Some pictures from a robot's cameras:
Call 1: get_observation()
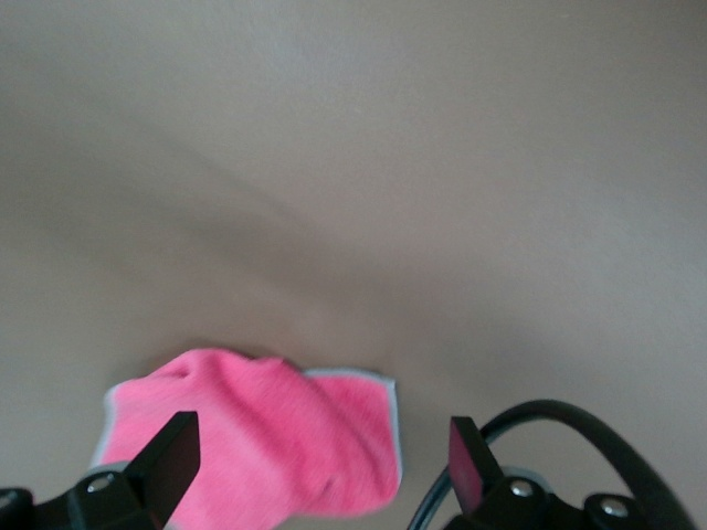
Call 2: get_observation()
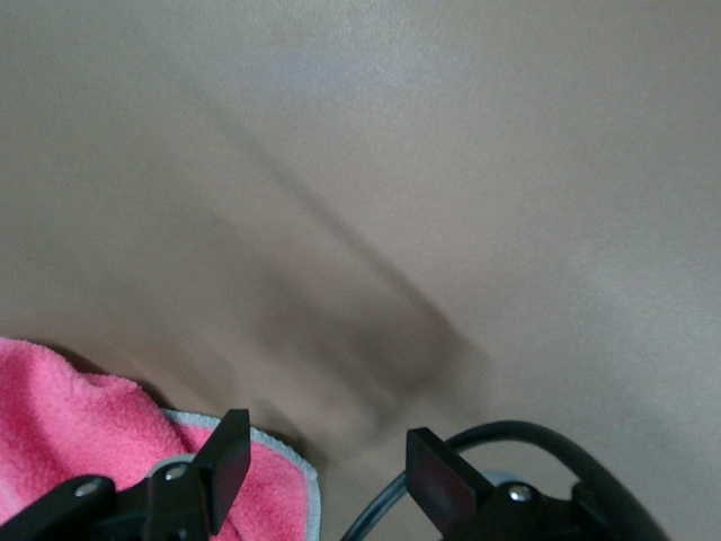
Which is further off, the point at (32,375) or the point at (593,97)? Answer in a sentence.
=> Between the point at (593,97) and the point at (32,375), the one that lies farther from the camera is the point at (32,375).
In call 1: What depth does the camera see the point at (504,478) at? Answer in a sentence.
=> From the lens, the point at (504,478) is about 109mm away.
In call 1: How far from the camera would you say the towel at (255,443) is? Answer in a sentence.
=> Measured from the camera, the towel at (255,443) is 282mm away.
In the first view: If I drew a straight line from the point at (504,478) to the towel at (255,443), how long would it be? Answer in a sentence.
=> A string stretched from the point at (504,478) to the towel at (255,443) would measure 213mm.
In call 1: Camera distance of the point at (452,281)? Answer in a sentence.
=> The point at (452,281) sits 278mm from the camera.
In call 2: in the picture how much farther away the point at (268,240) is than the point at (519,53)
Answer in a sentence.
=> With the point at (519,53) set to zero depth, the point at (268,240) sits at 23mm.
